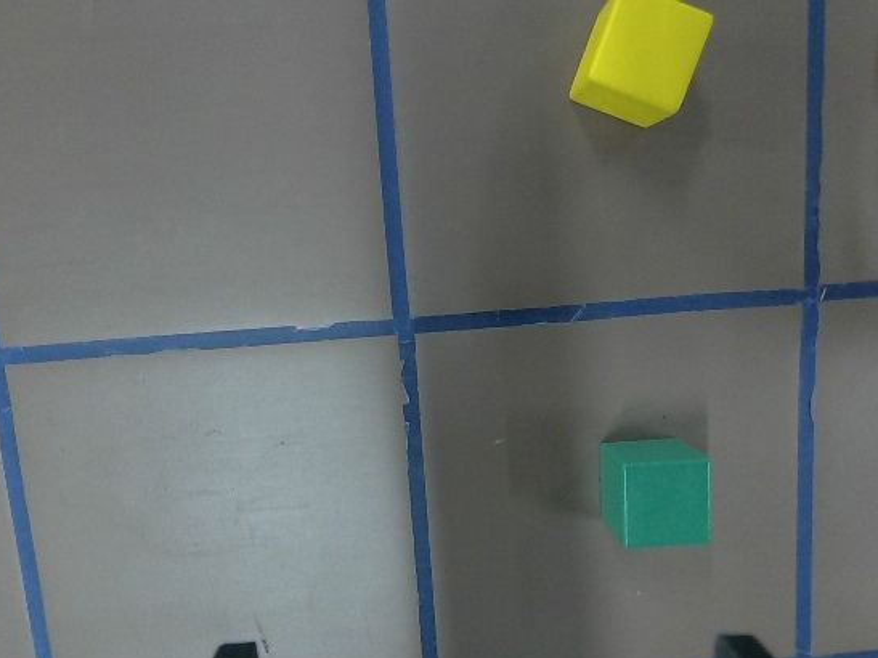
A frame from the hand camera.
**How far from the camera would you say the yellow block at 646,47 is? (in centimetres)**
37 cm.

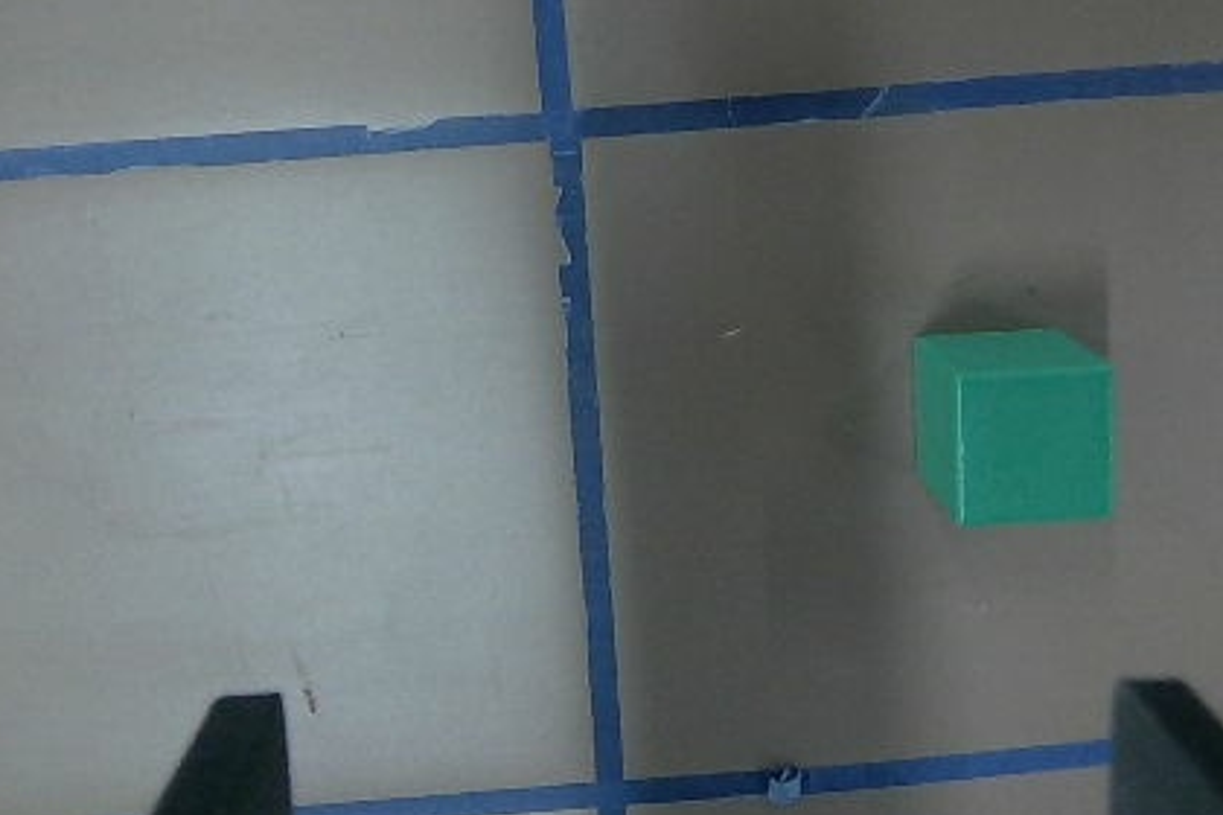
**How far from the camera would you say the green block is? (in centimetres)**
41 cm.

